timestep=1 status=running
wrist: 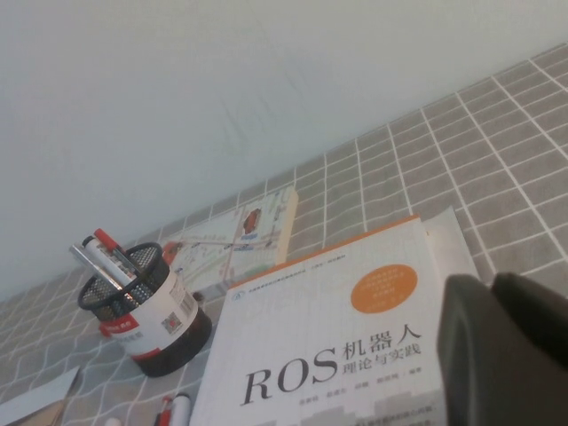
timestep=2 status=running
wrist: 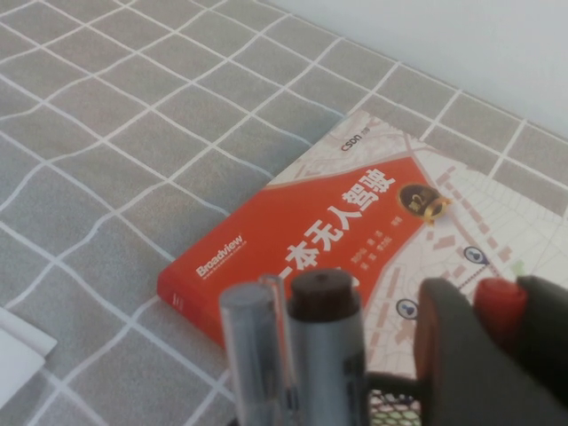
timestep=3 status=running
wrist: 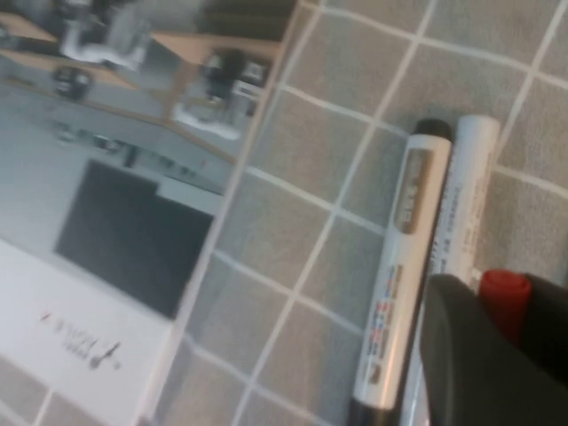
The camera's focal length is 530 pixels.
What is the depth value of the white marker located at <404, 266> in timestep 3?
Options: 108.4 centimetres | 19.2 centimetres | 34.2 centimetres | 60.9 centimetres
19.2 centimetres
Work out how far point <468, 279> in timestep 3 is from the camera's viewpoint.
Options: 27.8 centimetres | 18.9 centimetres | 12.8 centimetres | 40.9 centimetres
18.9 centimetres
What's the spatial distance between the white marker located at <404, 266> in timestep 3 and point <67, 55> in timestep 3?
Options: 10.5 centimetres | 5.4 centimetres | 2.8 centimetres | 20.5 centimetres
20.5 centimetres
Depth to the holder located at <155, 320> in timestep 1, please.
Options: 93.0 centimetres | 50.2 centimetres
50.2 centimetres
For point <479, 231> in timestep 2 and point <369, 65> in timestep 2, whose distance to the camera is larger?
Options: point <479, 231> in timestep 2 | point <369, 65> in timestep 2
point <369, 65> in timestep 2
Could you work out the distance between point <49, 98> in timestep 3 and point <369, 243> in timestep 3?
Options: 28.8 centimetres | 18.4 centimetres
18.4 centimetres
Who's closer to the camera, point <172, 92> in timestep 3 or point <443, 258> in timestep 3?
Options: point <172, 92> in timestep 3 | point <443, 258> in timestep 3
point <443, 258> in timestep 3
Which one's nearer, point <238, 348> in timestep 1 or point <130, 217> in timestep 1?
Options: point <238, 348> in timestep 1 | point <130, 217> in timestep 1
point <238, 348> in timestep 1
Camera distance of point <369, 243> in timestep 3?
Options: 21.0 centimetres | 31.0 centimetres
21.0 centimetres
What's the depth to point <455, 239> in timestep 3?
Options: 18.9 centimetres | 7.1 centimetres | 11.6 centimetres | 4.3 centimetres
18.9 centimetres
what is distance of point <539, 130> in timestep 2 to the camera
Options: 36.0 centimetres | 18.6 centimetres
36.0 centimetres
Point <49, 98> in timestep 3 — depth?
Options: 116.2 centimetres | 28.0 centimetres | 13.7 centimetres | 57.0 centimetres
28.0 centimetres
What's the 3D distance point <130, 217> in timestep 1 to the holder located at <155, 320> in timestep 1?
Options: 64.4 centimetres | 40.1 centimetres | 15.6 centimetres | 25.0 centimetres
40.1 centimetres
